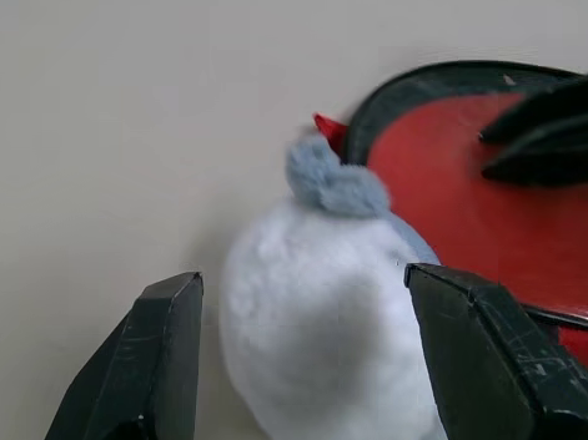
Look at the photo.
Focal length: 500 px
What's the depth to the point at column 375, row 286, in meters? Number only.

0.113

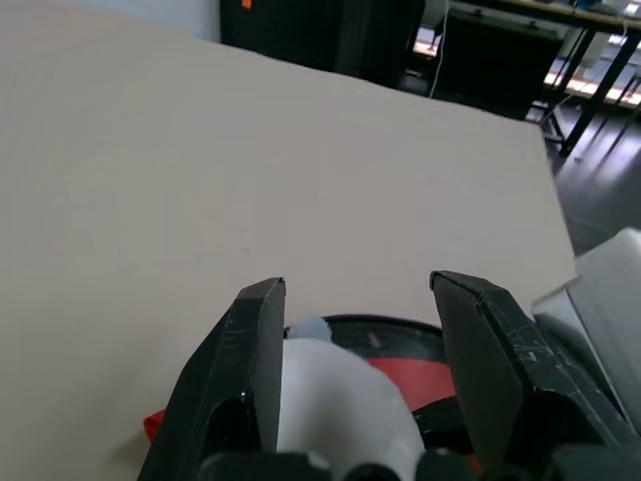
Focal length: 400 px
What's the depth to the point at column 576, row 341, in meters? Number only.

0.101

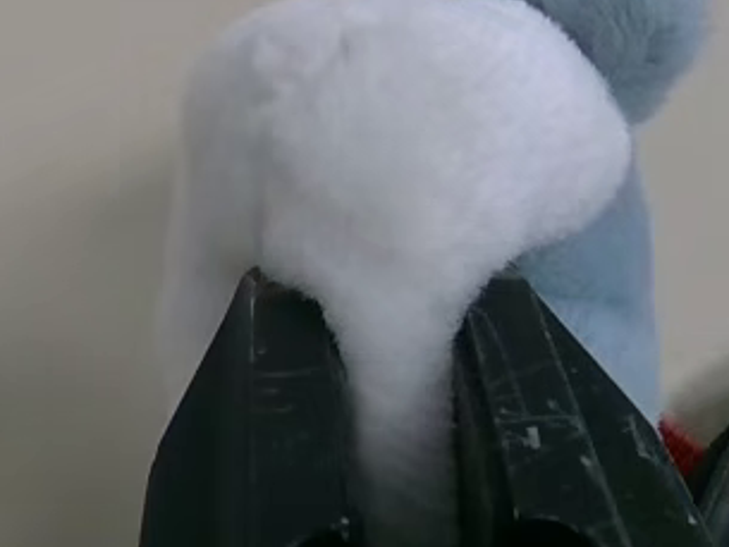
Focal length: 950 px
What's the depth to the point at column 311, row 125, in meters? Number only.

0.080

